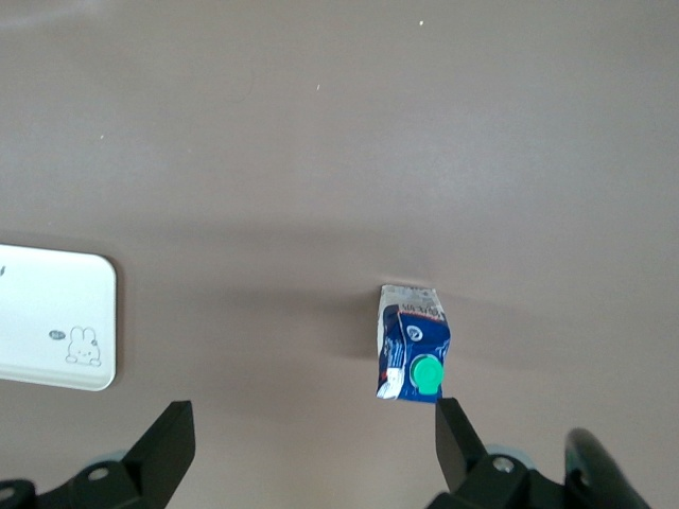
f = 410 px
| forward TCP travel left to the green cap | 23 cm |
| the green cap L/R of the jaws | right |
